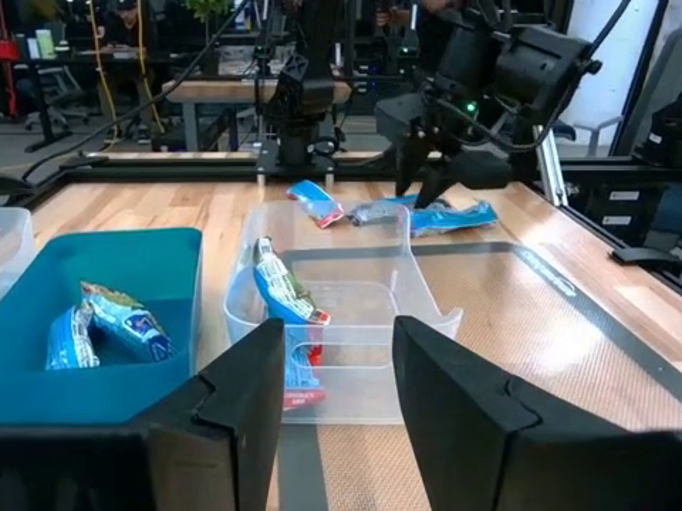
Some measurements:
Between pixel x=341, y=74 and pixel x=539, y=304, which is at greater depth? Reply in plain English. Answer: When pixel x=341, y=74 and pixel x=539, y=304 are compared by camera distance, the farther is pixel x=341, y=74.
I want to know how far pixel x=661, y=344 is from the camera. Give it in centimetres. Reply in plain English. Answer: The camera is separated from pixel x=661, y=344 by 39.0 centimetres.
Check whether the distance from the camera to pixel x=507, y=339 exceeds 70 centimetres. True or false? Answer: false
I'd like the distance from the camera to pixel x=76, y=39. Give it in centimetres. Reply in plain English. Answer: Along the camera's viewing axis, pixel x=76, y=39 is 324.4 centimetres out.
